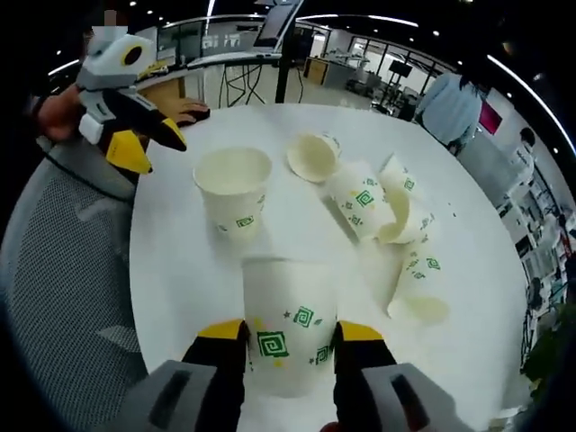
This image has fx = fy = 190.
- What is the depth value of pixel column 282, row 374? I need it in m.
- It's 0.078m away.
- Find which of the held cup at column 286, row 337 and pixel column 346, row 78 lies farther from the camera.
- Pixel column 346, row 78 is more distant.
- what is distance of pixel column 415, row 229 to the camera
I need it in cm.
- I'd estimate 19.2cm.
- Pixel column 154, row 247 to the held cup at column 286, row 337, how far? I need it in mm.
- Best guess: 191mm.
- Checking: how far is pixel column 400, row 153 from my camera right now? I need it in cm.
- 43.1cm.
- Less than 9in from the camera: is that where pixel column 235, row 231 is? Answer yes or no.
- yes
